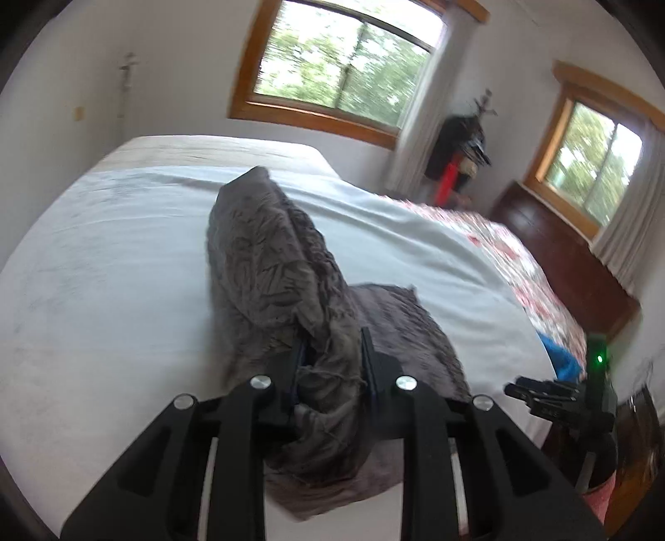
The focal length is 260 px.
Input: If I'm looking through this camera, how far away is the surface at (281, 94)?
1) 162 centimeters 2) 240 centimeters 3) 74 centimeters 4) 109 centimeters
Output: 1)
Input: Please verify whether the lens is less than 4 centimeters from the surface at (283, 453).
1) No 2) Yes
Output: 1)
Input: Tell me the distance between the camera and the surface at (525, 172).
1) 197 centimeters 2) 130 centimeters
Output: 1)
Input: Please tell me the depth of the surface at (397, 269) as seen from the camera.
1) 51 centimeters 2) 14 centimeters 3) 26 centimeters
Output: 1)
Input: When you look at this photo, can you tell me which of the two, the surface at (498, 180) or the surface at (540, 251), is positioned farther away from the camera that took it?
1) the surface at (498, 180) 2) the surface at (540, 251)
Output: 1)
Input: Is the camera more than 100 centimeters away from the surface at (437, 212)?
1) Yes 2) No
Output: 1)
